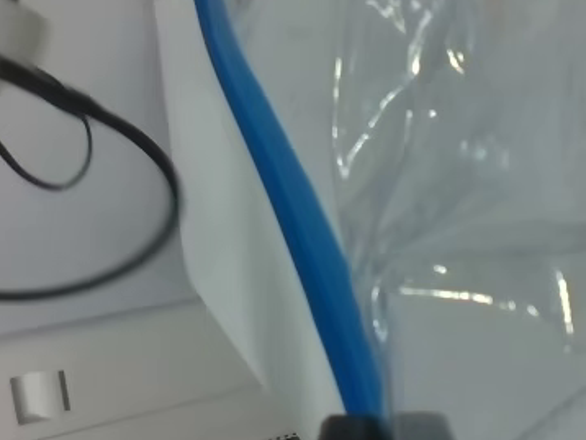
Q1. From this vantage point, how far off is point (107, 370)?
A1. Maybe 116.1 cm.

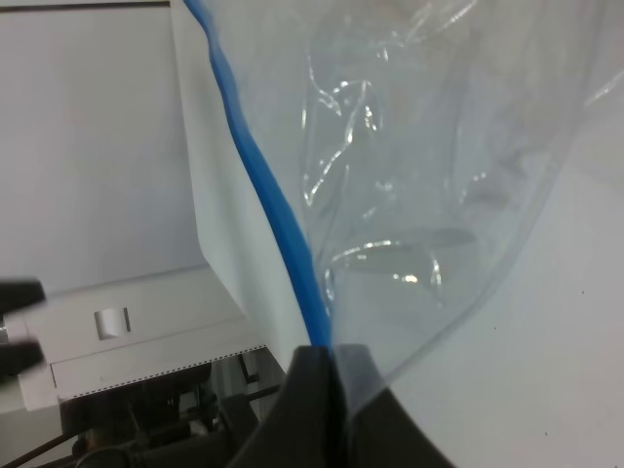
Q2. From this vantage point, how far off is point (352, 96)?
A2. Maybe 33.9 cm.

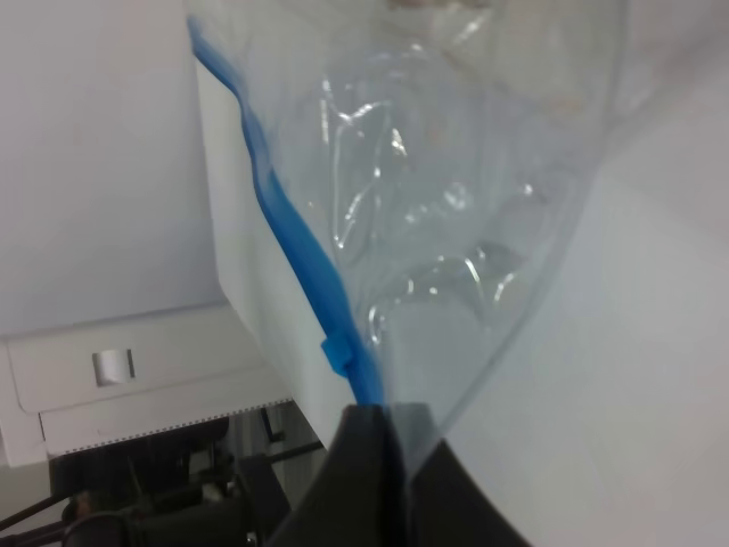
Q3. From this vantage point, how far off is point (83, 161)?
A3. Maybe 78.2 cm.

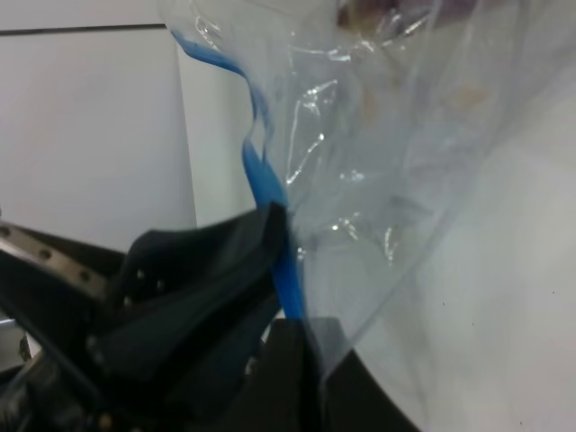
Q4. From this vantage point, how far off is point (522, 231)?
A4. Maybe 23.3 cm.

